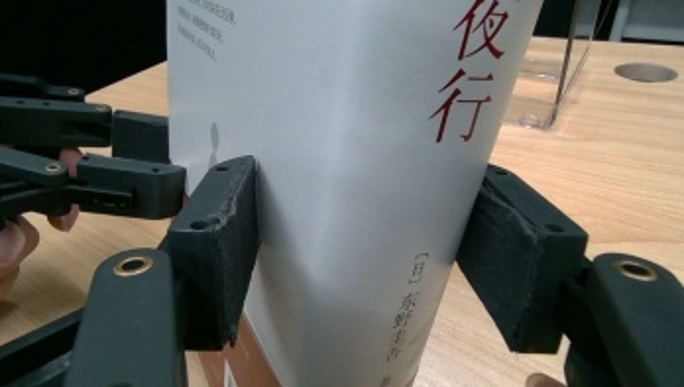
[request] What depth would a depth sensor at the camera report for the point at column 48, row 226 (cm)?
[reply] approx. 29.4cm
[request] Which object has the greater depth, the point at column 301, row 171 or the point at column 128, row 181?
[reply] the point at column 128, row 181
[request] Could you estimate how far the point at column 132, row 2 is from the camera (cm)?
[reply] approx. 112.2cm
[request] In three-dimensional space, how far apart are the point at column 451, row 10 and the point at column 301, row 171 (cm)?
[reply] approx. 3.6cm
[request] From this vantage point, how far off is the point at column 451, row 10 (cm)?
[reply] approx. 6.0cm
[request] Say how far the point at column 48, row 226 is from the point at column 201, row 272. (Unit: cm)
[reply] approx. 29.2cm
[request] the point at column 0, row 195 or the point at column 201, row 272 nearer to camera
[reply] the point at column 201, row 272
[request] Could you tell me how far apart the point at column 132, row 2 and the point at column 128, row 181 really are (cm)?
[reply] approx. 119.7cm
